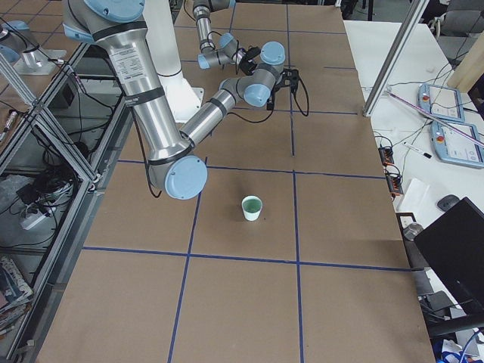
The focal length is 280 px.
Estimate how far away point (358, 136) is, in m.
1.36
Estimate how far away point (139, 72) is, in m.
0.61
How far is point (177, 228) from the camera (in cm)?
108.4
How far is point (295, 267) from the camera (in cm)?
99.9
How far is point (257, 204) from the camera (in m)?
1.08
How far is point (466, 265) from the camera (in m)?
0.80
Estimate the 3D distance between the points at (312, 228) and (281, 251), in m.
0.16
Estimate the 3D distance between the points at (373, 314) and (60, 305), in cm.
103.1
